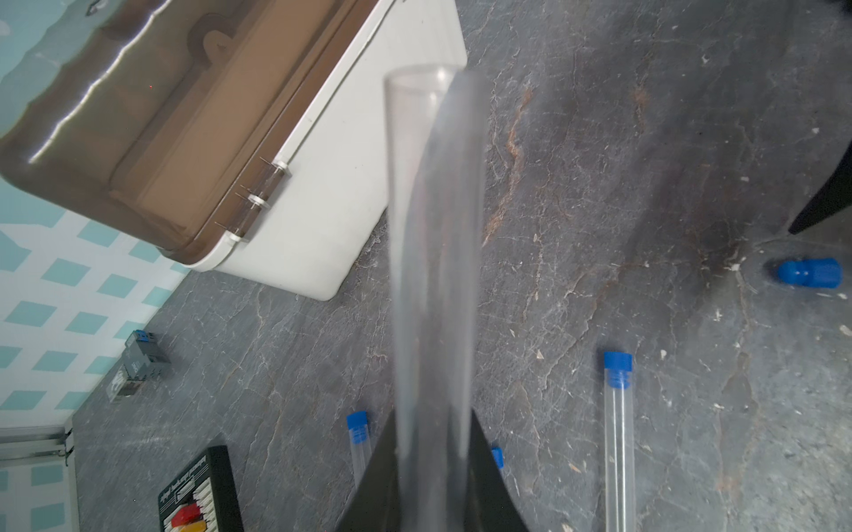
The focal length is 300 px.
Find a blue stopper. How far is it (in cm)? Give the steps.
Pixel: (617, 361)
Endpoints: (617, 387), (618, 352)
Span in the image = √((618 − 617)² + (387 − 352)²) = 35 px
True span ≈ 2.1 cm
Depth = focal length × true span ÷ span in the image = 300 × 2.1 ÷ 35 = 18.0 cm
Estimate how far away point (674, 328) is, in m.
0.196
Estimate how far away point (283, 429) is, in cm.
27.8
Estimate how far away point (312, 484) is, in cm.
24.8
